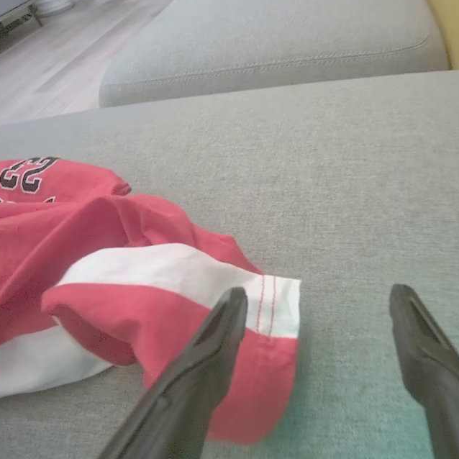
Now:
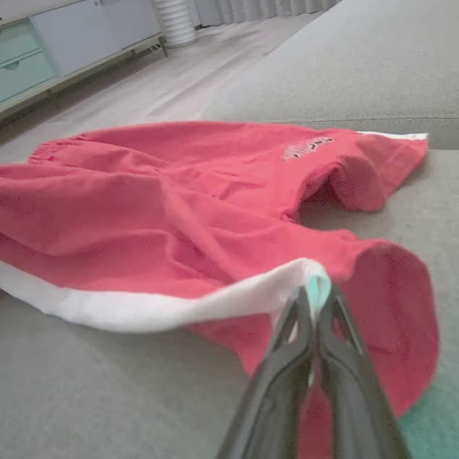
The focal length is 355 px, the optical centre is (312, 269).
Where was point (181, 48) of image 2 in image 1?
[57, 16]
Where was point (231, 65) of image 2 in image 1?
[118, 30]
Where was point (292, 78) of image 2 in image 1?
[188, 33]
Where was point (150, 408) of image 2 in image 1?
hidden
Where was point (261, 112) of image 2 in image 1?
[163, 68]
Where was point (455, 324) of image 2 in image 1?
[327, 180]
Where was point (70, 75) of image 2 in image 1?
out of view
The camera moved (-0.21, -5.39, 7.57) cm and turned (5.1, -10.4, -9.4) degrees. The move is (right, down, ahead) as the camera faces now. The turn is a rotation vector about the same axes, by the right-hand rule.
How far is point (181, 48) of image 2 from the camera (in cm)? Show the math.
In image 1: (57, 16)
Lens distortion: too large to triangulate
Depth ≈ 289.5 cm
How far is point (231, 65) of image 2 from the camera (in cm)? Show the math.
In image 1: (118, 30)
Lens distortion: too large to triangulate
Depth ≈ 215.9 cm
